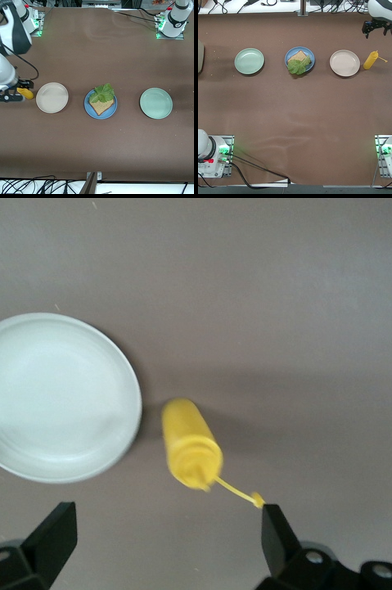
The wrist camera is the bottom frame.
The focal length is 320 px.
Q1. Depth estimate for the yellow mustard bottle near column 190, row 444, please. Answer in centimetres. Reply in plain English.
A1. The distance from the camera to the yellow mustard bottle near column 190, row 444 is 28.0 centimetres.

Q2. How far should I advance the hand so its fingertips are level with the beige-white plate near column 48, row 398? Answer in centimetres. Reply in plain English.
A2. To be level with the beige-white plate near column 48, row 398, the gripper must still advance 22.0 centimetres.

Q3. Could you work out how far sideways the hand must move to line up with the beige-white plate near column 48, row 398? Answer in centimetres. Reply in plain English.
A3. In the left-right direction, the beige-white plate near column 48, row 398 is displaced from the claw by 16.0 centimetres left.

Q4. Give the lateral move that would center the gripper on the yellow mustard bottle near column 190, row 444. Answer in centimetres. Reply in plain English.
A4. Measured left/right from the fingertips, the yellow mustard bottle near column 190, row 444 sits 0.9 centimetres right.

